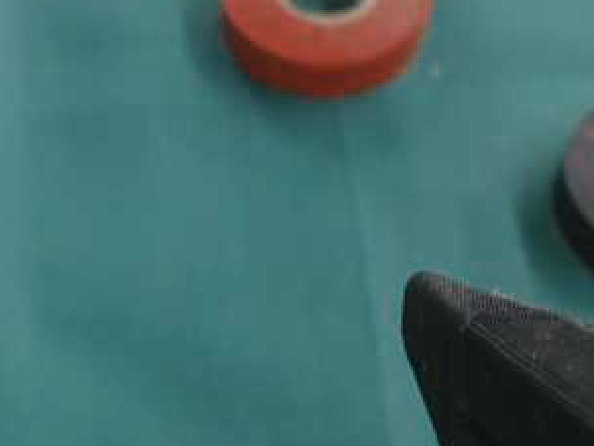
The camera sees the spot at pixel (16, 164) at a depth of 422 mm.
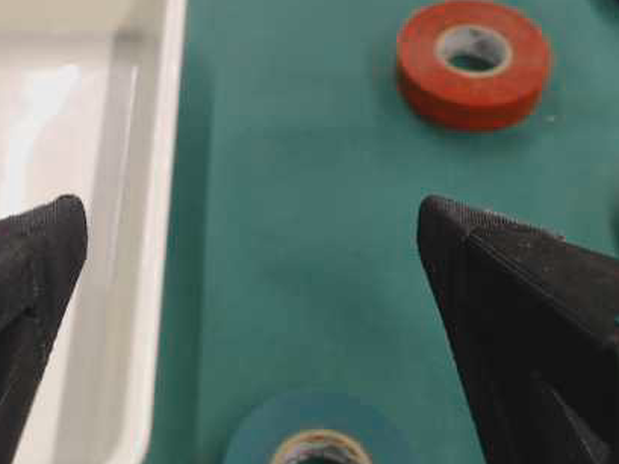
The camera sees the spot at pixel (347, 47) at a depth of 511 mm.
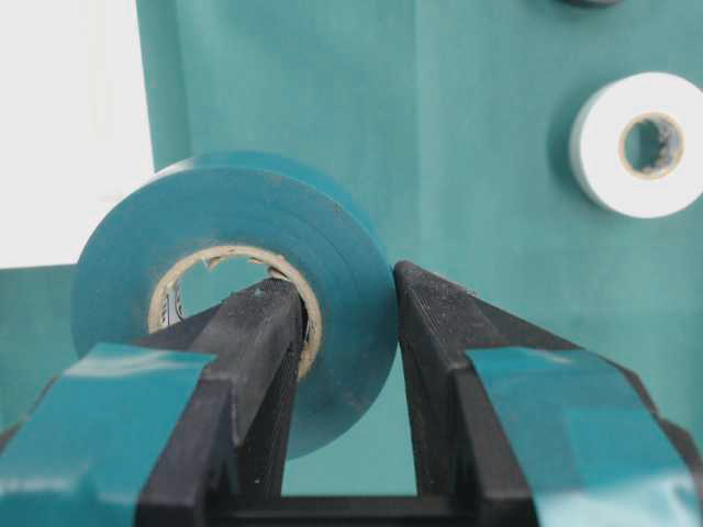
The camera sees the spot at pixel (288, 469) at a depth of 412 mm.
